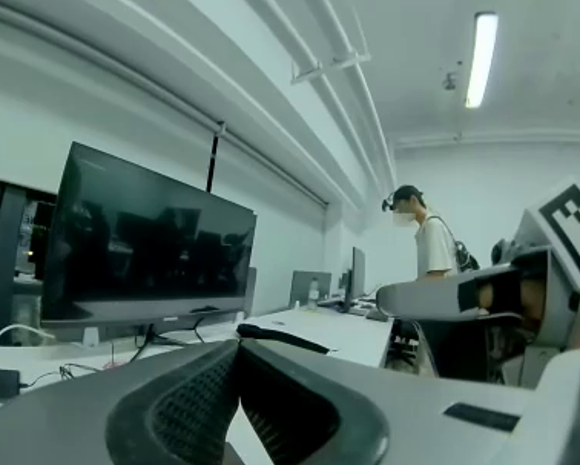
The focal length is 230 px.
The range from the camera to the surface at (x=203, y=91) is 91 cm.
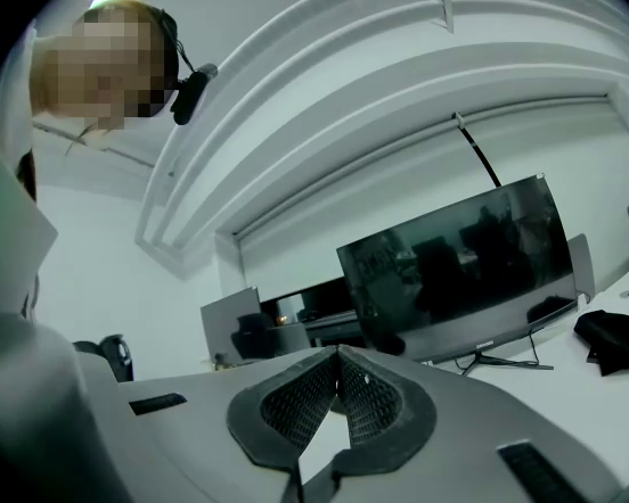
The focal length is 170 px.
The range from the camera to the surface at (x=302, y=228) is 107 cm.
